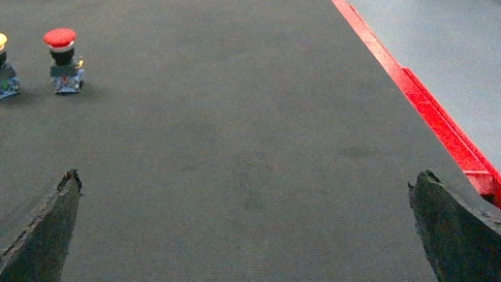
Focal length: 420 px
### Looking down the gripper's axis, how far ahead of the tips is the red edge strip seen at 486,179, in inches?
Looks like 9.6 inches.

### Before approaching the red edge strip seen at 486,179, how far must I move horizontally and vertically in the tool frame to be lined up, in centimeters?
You'd move 27.1 centimeters right and 21.8 centimeters down.

